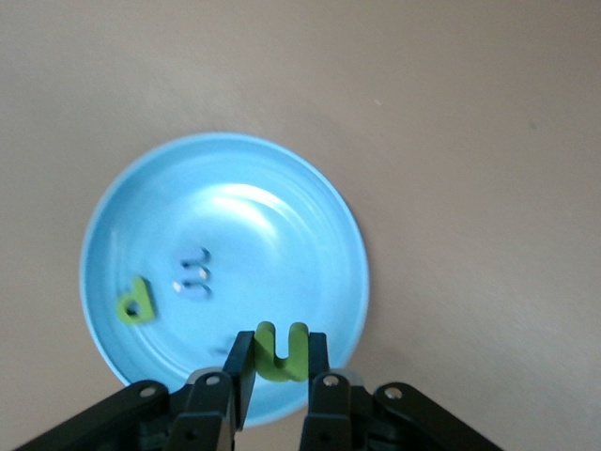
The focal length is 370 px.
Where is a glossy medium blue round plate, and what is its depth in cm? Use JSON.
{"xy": [220, 232], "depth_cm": 26.8}
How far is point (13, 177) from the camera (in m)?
0.285
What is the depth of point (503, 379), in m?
0.260
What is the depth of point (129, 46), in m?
0.277
